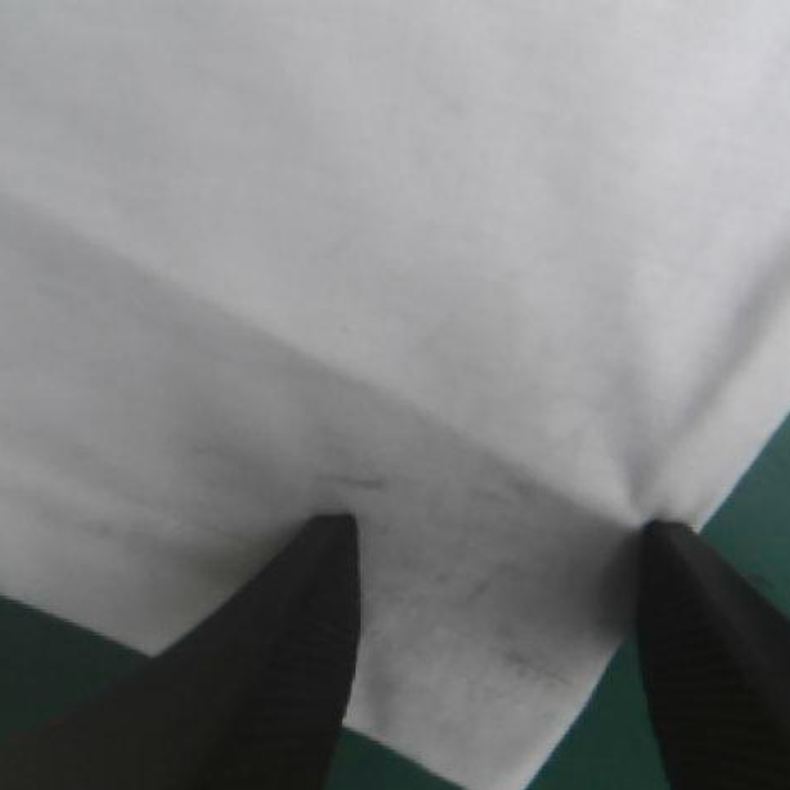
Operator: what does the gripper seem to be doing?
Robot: it seems to be handling a piece of cloth near its corner, maybe to grasp, fold or straighten it.
Operator: To get the spot at pixel (458, 252) straight ahead of the gripper, up or down in its camera view?
Robot: Up.
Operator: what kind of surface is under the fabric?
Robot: it's a plain, dark green surface.
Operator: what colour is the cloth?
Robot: the cloth is white, looking greyish in the shadows.
